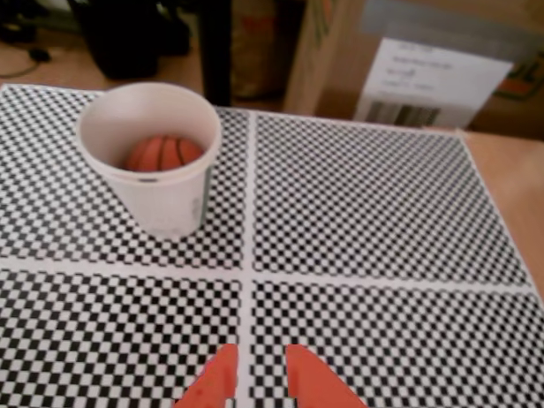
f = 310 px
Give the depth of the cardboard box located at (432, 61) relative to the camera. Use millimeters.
434 millimeters.
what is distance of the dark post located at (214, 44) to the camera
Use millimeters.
331 millimeters.
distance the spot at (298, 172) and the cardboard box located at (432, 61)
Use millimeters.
292 millimeters.
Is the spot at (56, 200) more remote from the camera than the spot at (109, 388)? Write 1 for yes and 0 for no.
1
